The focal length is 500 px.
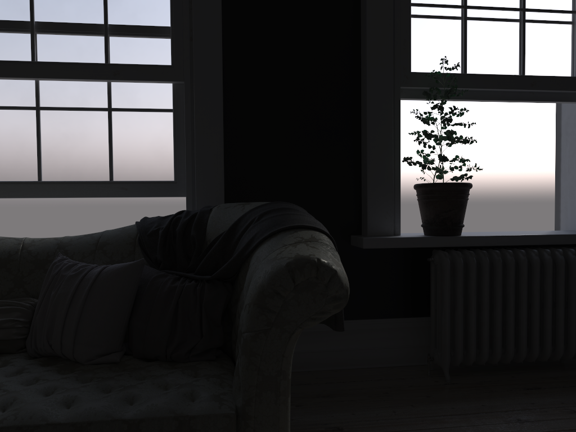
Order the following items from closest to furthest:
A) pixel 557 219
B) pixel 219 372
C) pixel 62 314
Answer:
pixel 219 372 → pixel 62 314 → pixel 557 219

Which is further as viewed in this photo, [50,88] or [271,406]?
[50,88]

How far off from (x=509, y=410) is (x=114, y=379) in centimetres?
206

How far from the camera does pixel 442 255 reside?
3151 mm

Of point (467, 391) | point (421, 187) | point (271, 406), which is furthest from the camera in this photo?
point (421, 187)

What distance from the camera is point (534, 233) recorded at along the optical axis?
11.2 ft

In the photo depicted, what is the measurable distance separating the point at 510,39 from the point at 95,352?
325cm

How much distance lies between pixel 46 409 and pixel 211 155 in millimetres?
1834

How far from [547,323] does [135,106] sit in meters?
2.99

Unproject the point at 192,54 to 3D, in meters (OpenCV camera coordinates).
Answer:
(-0.60, -1.08, 3.14)

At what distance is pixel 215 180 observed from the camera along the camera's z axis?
3142 millimetres

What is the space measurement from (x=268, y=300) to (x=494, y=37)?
276 centimetres

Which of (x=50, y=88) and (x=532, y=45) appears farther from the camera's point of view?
(x=532, y=45)

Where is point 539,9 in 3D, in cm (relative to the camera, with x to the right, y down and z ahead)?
(174, -150, 345)

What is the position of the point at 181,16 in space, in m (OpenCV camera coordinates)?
(-0.66, -1.30, 3.11)

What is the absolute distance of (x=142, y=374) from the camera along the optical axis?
201 centimetres

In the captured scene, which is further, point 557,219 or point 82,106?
point 557,219

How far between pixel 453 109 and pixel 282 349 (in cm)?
223

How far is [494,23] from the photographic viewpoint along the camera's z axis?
3.41m

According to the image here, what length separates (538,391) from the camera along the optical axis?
2.96m

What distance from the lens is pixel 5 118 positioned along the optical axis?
306cm

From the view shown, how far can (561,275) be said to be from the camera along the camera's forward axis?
10.6 ft

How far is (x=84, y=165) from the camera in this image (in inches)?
123
